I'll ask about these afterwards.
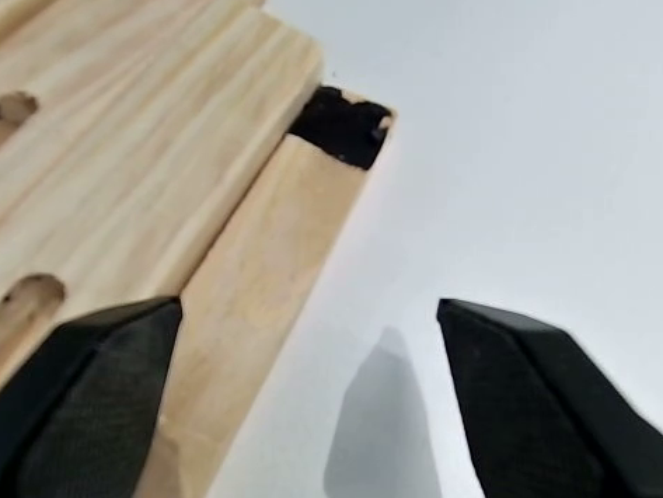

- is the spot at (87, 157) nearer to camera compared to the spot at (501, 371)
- no
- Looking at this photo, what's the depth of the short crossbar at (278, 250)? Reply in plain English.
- Depth: 0.111 m.
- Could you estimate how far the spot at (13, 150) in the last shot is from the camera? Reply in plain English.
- It's about 0.101 m away.
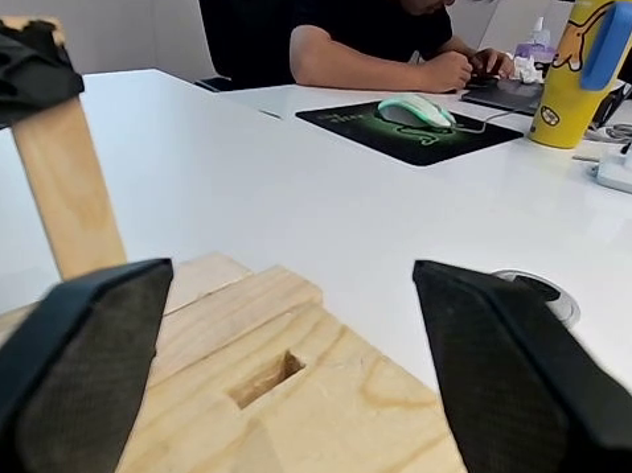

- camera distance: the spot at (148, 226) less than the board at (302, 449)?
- no
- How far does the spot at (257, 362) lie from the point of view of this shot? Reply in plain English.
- 0.171 m.
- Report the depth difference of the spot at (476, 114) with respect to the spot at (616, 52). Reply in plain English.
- The gap is 0.235 m.
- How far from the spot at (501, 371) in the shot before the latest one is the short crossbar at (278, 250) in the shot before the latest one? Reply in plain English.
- They're about 0.061 m apart.
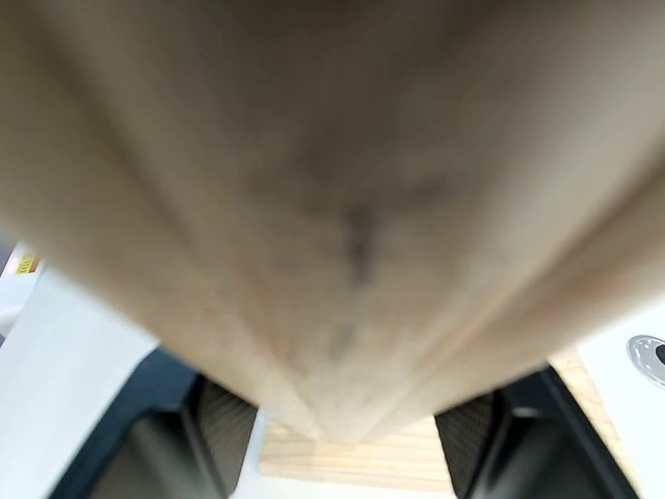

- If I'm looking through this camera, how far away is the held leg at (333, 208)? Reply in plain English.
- Roughly 0.047 m from the viewpoint.
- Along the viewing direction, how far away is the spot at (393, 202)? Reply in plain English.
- Estimated at 0.046 m.
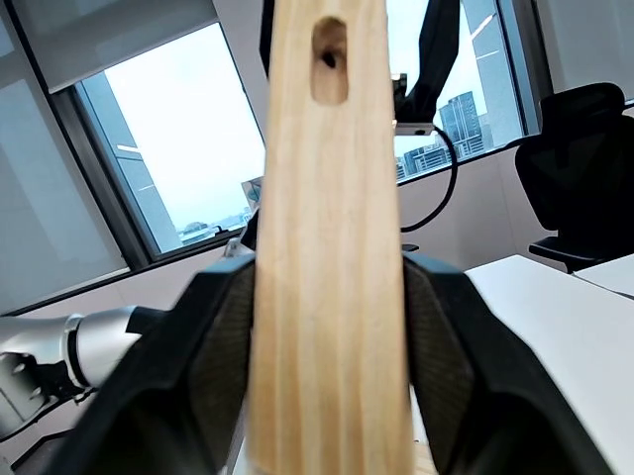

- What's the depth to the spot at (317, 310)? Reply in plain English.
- Looks like 0.077 m.
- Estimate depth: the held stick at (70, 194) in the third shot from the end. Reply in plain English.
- Roughly 0.145 m from the viewpoint.
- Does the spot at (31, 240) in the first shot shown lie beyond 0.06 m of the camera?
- yes
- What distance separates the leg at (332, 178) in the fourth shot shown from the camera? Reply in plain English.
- Roughly 0.086 m.
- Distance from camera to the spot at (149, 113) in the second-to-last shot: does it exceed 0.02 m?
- yes
